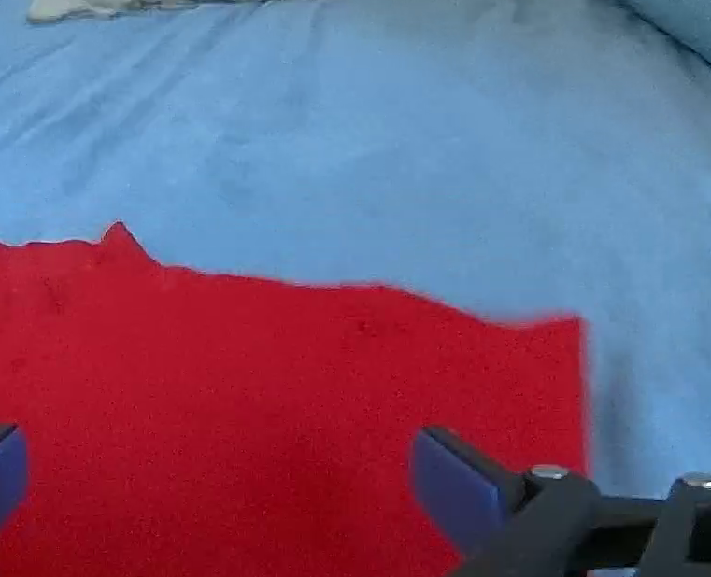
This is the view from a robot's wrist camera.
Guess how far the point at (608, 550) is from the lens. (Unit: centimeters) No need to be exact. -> 9 centimeters
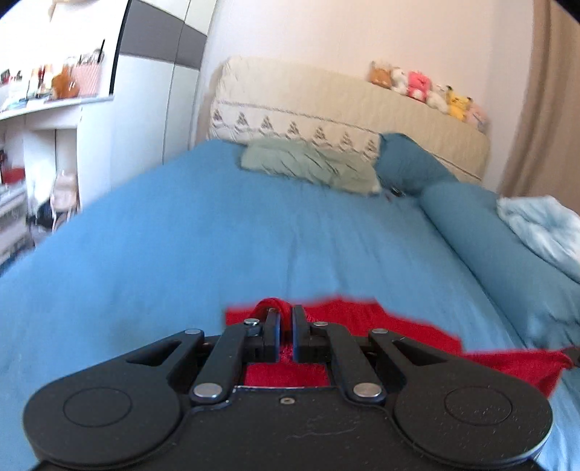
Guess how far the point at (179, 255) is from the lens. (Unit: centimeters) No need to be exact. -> 52 centimeters
